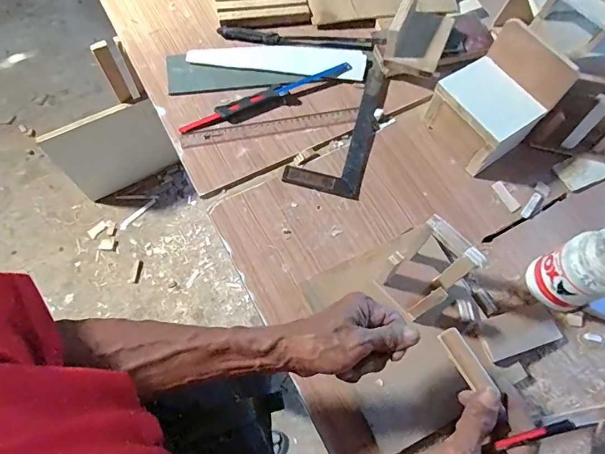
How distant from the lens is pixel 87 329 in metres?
0.359

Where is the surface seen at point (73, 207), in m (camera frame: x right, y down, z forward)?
(-0.799, -0.067, 1.440)

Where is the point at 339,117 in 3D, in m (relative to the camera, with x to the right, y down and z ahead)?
(0.061, -0.183, 0.698)

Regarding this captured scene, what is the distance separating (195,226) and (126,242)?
237 mm

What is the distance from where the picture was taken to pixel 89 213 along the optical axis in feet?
4.726

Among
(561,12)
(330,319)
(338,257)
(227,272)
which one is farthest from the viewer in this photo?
(227,272)

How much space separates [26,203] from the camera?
1455 millimetres

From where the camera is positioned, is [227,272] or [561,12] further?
[227,272]

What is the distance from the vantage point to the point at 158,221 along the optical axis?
1.421 m

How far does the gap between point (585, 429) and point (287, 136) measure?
573 mm

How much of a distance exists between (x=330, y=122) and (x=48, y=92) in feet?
4.908

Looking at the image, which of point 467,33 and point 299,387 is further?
point 467,33

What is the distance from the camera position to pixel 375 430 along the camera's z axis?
0.500m

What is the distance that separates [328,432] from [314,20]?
0.683 meters

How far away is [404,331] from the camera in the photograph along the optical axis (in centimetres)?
37.4

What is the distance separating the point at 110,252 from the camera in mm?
1382

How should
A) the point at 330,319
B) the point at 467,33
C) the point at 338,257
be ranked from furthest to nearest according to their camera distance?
the point at 467,33, the point at 338,257, the point at 330,319

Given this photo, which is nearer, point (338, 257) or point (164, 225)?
point (338, 257)

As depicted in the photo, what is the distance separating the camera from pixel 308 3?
77.6 centimetres

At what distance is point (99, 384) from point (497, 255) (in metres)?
0.543

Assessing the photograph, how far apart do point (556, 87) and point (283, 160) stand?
1.341 ft

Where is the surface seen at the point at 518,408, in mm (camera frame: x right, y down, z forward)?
(178, 149, 347)

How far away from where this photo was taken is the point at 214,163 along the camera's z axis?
0.656 m
